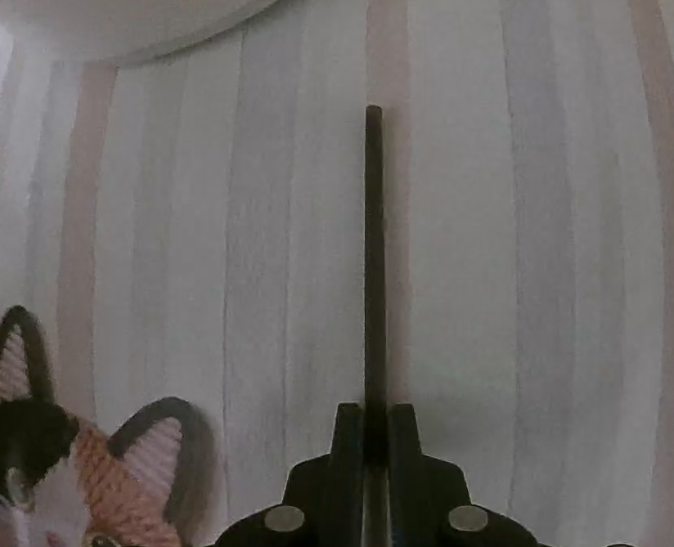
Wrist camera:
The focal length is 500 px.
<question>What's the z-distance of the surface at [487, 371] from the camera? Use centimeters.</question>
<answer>11.7 cm</answer>
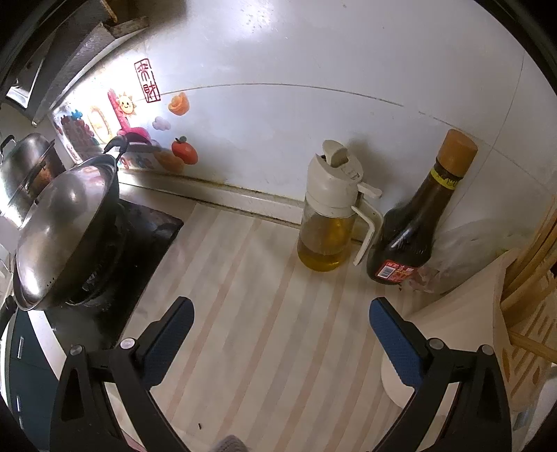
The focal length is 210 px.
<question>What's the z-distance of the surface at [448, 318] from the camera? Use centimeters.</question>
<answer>13.4 cm</answer>
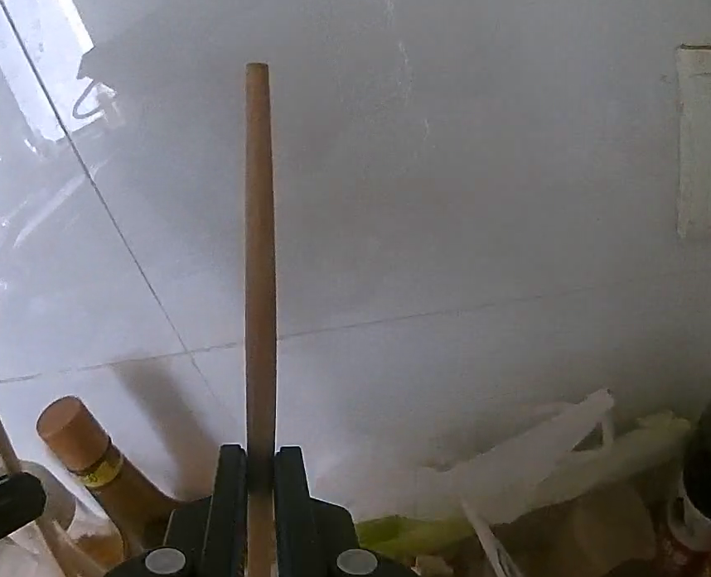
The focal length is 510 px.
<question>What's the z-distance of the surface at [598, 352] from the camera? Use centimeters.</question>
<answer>23.9 cm</answer>
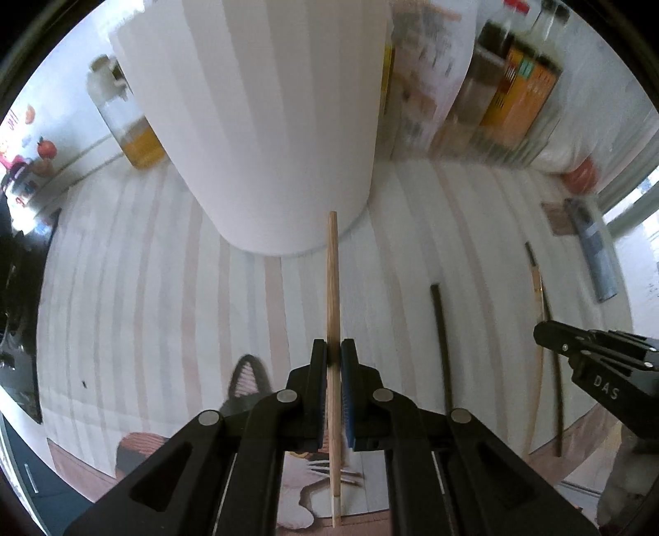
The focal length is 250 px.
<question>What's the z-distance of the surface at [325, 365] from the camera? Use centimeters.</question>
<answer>10.2 cm</answer>
